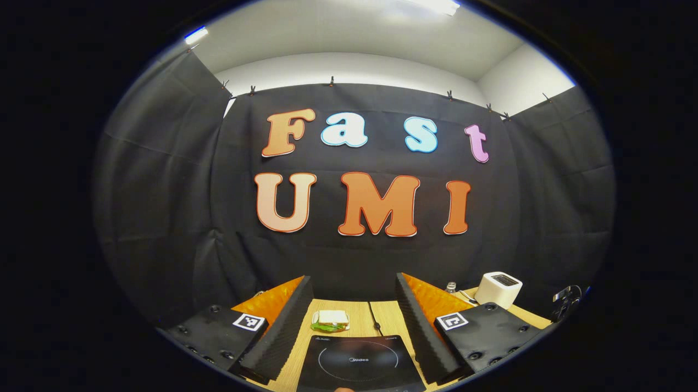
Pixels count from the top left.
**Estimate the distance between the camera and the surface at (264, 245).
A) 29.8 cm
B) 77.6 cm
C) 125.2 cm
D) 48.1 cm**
B

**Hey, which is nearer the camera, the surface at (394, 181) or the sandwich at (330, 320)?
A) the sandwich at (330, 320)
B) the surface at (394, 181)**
A

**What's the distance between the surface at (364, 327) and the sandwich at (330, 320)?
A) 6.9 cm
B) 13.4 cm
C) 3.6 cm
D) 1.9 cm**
B

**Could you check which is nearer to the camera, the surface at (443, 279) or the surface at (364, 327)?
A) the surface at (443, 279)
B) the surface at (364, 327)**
B

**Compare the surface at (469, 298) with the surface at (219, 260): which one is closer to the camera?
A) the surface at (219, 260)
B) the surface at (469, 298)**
B

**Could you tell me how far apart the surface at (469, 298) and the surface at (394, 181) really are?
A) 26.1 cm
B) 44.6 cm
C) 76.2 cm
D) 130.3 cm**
C

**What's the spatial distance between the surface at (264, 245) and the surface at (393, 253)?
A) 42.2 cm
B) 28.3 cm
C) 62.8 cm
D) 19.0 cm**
C

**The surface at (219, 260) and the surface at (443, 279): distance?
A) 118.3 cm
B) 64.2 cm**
A

